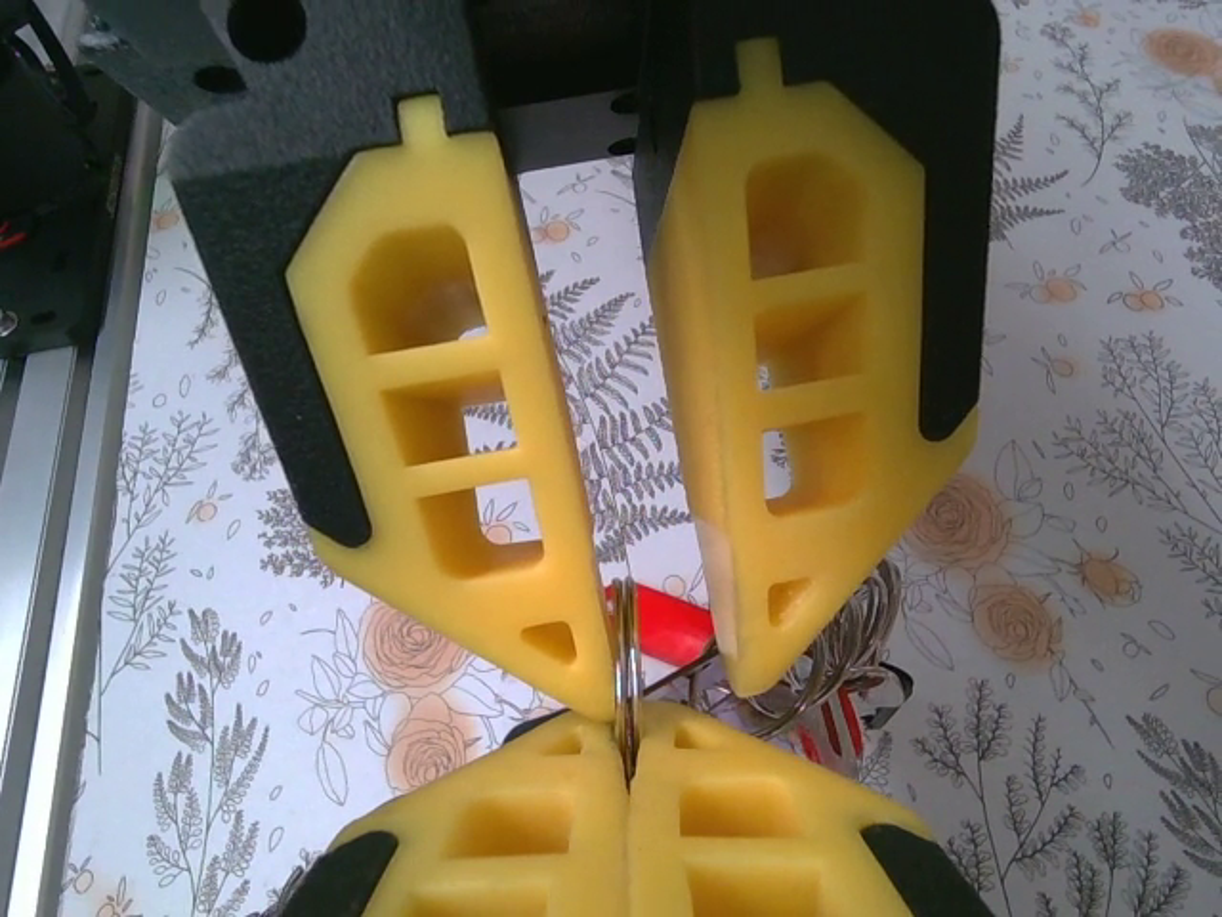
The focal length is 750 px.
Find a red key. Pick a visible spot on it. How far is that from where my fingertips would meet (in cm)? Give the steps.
Where the fingertips would meet: pixel (626, 742), depth ≈ 9.3 cm
Red key: pixel (673, 616), depth ≈ 24.5 cm
Forward = object depth - fingertip depth = 24.5 - 9.3 = 15.2 cm
Right of the fingertips ≈ 1.7 cm
Down from the fingertips ≈ 1.6 cm
Distance = √(forward² + right² + down²) = √(15.2² + 1.7² + 1.6²) = 15.4 cm
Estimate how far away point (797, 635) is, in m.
0.083
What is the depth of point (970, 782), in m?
0.229
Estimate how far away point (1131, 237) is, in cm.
33.4
